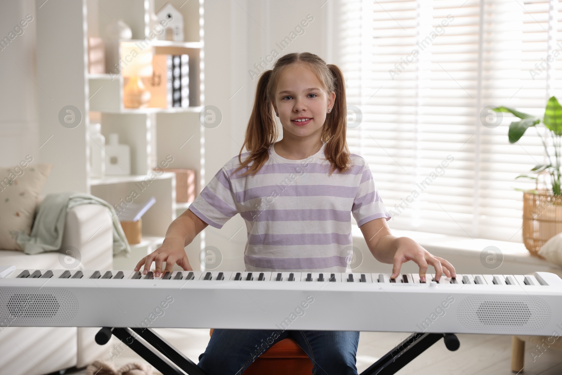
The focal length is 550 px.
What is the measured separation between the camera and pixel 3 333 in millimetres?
2014

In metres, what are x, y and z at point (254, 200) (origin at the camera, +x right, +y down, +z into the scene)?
(-0.07, 0.04, 1.54)

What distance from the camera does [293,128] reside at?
151 cm

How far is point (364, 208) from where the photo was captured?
1514 mm

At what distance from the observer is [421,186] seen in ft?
11.0

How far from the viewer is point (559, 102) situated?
272 cm

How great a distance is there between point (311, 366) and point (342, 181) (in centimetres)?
50

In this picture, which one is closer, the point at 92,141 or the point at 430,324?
the point at 430,324

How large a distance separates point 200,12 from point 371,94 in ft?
3.87

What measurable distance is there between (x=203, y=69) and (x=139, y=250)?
119cm

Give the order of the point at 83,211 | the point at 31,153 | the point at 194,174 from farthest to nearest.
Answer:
the point at 194,174
the point at 31,153
the point at 83,211

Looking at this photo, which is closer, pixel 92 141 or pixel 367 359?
pixel 367 359

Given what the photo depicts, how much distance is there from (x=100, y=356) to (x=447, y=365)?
1.55 m

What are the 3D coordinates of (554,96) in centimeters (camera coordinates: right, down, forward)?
(136, -46, 276)

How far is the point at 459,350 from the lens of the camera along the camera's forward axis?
8.73ft

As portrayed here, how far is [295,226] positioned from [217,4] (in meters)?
2.70

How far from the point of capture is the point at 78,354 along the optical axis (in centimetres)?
237

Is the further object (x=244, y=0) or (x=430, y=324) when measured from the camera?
(x=244, y=0)

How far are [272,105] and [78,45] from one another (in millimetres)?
1668

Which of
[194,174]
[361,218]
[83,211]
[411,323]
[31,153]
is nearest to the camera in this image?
[411,323]

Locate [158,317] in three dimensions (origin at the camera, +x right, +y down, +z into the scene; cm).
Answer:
(-24, 25, 106)

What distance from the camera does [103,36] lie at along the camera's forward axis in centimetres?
329

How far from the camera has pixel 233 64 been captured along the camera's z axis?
3785mm
